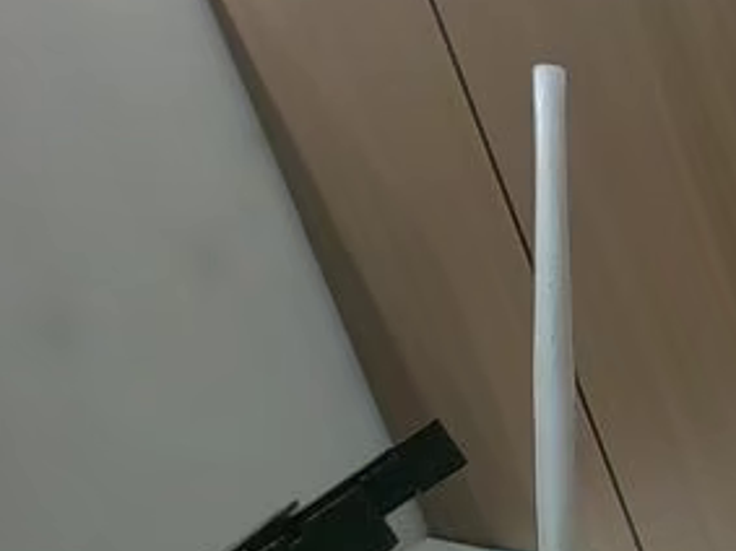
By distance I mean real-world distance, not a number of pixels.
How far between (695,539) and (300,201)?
528 mm

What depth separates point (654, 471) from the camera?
2.263 ft

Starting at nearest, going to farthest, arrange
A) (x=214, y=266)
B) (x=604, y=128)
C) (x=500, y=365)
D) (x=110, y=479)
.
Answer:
(x=604, y=128), (x=500, y=365), (x=110, y=479), (x=214, y=266)

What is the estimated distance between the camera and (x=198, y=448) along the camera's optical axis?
966mm

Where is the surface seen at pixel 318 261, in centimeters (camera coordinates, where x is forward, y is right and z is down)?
(104.7, -4.7, -1.3)

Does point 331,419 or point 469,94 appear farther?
point 331,419

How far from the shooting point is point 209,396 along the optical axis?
977mm

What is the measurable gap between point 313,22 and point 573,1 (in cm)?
32.4

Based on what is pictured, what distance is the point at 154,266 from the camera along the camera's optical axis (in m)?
0.969

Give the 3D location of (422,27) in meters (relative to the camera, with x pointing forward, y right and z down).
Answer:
(0.739, 0.040, -0.173)

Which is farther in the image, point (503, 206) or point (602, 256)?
point (503, 206)

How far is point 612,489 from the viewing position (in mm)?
740

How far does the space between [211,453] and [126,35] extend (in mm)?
391

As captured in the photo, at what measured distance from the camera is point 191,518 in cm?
95.3

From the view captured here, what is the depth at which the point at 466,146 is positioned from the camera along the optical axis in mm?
744

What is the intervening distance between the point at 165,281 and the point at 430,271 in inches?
10.31

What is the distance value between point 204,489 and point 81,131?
34.0 cm

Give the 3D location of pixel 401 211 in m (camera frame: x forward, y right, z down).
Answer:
(0.865, 0.030, -0.052)

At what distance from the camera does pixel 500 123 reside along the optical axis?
2.297 ft

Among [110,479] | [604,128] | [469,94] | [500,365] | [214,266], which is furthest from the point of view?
[214,266]

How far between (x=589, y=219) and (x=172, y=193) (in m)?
0.463

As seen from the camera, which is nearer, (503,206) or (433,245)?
(503,206)

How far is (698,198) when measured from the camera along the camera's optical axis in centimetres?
56.1
